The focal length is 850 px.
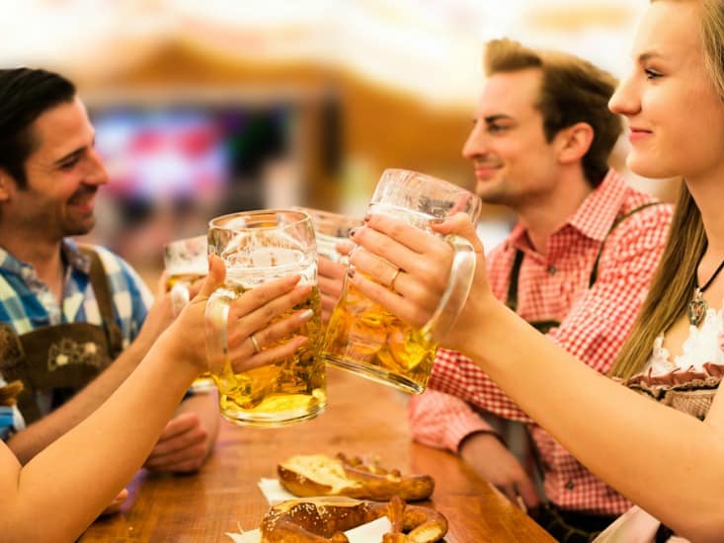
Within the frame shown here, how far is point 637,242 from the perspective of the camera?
1923 mm

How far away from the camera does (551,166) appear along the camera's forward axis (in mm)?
2273

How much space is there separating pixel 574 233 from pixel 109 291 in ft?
3.67

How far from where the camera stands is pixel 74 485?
3.32 ft

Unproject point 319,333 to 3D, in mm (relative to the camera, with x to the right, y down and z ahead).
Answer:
(-52, 76, 1053)

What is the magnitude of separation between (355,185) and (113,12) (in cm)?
136

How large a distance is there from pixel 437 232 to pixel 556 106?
1.44 m

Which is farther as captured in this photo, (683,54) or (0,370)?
(0,370)

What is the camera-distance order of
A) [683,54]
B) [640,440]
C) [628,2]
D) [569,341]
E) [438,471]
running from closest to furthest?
[640,440] < [683,54] < [438,471] < [569,341] < [628,2]

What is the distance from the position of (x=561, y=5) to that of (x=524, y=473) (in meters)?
2.51

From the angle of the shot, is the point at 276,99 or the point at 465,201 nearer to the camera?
the point at 465,201

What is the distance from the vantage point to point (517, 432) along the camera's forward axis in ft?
6.74

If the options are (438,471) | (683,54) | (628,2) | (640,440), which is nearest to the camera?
(640,440)

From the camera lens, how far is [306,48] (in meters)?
4.13

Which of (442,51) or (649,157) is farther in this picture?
(442,51)

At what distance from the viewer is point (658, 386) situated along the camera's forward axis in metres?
1.24

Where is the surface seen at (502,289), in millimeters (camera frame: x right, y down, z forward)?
(364, 47, 2215)

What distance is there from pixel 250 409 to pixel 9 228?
112cm

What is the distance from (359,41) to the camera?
4160mm

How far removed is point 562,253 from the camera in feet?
6.98

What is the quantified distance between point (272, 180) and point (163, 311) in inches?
107

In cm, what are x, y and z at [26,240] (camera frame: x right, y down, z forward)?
(-75, -7, 189)

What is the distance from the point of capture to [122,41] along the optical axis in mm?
3925
